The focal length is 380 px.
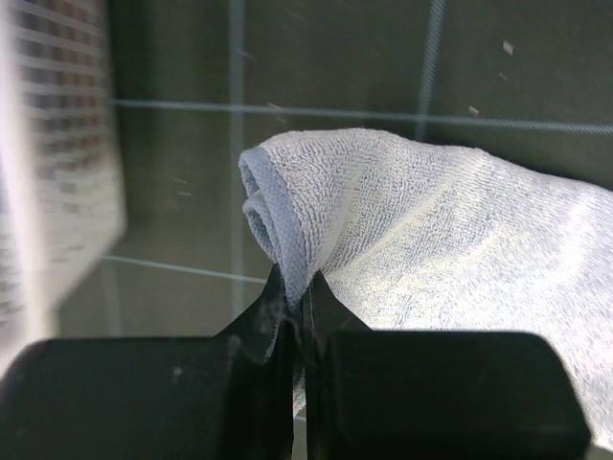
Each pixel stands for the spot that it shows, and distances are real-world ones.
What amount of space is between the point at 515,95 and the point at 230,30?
0.502ft

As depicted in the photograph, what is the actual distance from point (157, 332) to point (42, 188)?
155mm

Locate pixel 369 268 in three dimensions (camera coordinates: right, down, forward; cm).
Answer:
(3.2, 1.9, 19.3)

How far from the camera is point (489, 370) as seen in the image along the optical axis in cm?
3.3

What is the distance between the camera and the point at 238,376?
0.04 metres

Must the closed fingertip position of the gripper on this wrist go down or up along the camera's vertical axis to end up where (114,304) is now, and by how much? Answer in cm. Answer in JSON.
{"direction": "down", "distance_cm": 3.7}

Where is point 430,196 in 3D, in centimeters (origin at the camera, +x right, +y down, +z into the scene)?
(6.1, -1.7, 18.7)

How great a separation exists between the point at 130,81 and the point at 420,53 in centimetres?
17.0

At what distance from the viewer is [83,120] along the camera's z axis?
198 mm

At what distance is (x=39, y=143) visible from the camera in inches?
6.18

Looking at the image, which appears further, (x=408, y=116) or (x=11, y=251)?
(x=408, y=116)

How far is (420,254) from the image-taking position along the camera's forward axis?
19.8 centimetres

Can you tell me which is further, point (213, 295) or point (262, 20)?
point (213, 295)

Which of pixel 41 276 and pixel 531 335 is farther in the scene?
pixel 41 276

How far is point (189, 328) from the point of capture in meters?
0.28

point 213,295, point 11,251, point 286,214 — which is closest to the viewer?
point 286,214

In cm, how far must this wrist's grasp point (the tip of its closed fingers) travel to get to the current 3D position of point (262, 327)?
6.2

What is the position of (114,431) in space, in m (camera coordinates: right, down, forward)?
(-0.015, 0.016, 0.029)

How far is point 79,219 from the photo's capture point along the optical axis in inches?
7.71

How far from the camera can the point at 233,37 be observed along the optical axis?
0.21 meters

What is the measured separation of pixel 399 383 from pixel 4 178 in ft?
0.54

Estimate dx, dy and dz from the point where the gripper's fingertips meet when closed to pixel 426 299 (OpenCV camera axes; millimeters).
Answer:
(69, 19, 57)

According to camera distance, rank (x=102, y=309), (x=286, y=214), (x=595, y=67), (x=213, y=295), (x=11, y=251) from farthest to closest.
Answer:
(x=102, y=309), (x=213, y=295), (x=595, y=67), (x=11, y=251), (x=286, y=214)

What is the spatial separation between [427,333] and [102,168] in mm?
235

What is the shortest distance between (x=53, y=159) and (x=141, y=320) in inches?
6.01

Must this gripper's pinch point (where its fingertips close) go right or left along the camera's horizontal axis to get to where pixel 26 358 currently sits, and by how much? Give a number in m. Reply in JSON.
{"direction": "left", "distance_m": 0.022}

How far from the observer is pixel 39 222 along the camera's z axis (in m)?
0.16
